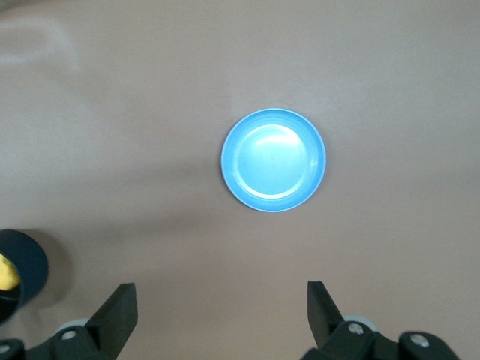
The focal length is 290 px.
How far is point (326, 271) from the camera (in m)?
0.606
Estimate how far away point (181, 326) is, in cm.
62.1
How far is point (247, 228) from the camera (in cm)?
59.1
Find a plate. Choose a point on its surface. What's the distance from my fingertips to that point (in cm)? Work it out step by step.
Where the fingertips would meet: pixel (222, 286), depth ~ 16.4 cm
Plate: pixel (274, 155), depth ~ 56.3 cm
Ahead = object depth - fingertip depth = 56.3 - 16.4 = 39.9 cm
Right of the fingertips ~ 7.3 cm
Down from the fingertips ~ -10.9 cm
Total distance = sqrt(ahead**2 + right**2 + down**2) = sqrt(39.9**2 + 7.3**2 + (-10.9)**2) = 42.0 cm
